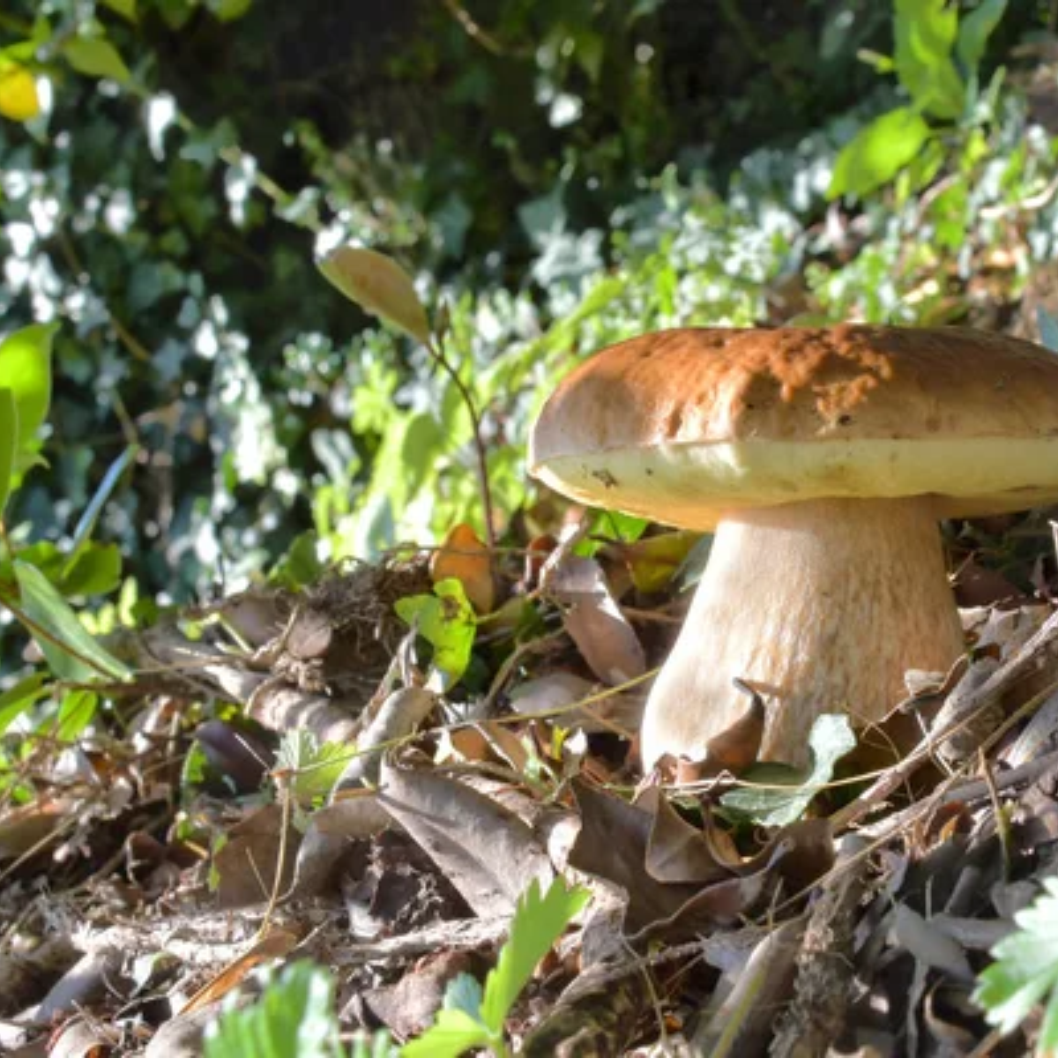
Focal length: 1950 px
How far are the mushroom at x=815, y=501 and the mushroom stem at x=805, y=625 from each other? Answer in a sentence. The distance of the mushroom at x=815, y=501 from the mushroom stem at x=805, y=625 is about 3.2 centimetres.
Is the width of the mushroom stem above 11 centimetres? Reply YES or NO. NO.
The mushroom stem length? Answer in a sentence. The object referred to as the mushroom stem is roughly 8.9 centimetres long.
